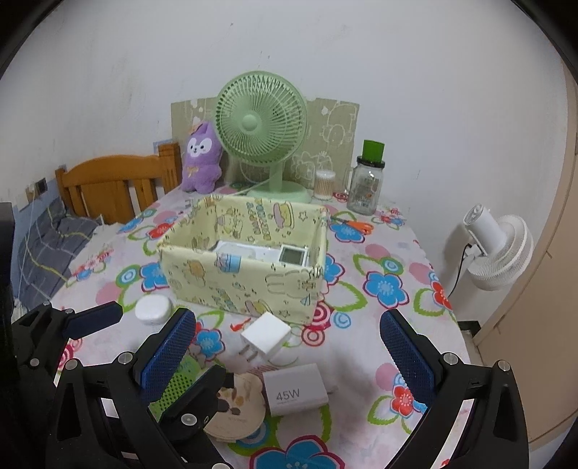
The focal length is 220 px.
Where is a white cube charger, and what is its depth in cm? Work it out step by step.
Position in the image: (266, 338)
Opposite edges: (253, 321), (281, 346)
Size in pixels = sqrt((281 - 253)^2 + (346 - 321)^2) = 38 px
Real size: about 4.2 cm
Distance = focal length * real size / size in pixels = 220 * 4.2 / 38 = 24.3 cm
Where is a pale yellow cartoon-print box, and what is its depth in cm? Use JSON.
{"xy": [249, 277], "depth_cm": 22.6}
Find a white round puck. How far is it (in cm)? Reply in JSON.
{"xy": [152, 309], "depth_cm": 24.7}
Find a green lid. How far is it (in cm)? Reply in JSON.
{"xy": [372, 151], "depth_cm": 45.4}
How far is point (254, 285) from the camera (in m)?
0.231
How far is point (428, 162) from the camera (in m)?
0.559
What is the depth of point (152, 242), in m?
0.396
